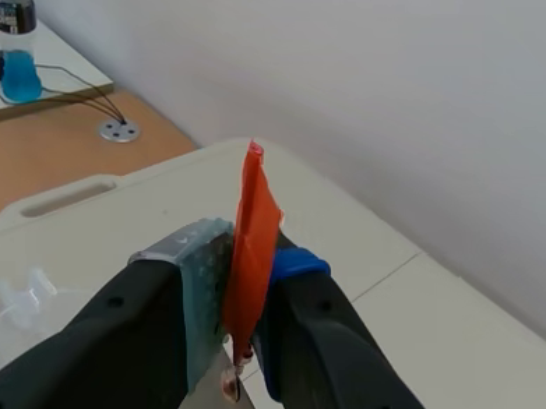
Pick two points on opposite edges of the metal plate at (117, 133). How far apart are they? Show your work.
Physical size ≈ 7.2 cm
Opposite edges: (99, 131), (138, 131)
Size in pixels = 138 - 99 = 39 px
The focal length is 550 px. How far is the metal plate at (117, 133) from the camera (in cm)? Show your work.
Depth = focal length · physical size / size in pixels = 550 · 7.2 / 39 = 101.5 cm
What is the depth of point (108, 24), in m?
1.122
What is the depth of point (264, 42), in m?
0.853
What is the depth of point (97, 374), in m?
0.076
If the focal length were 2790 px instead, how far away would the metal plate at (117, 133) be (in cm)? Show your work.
Depth = focal length · physical size / size in pixels = 2790 · 7.2 / 39 = 515.1 cm
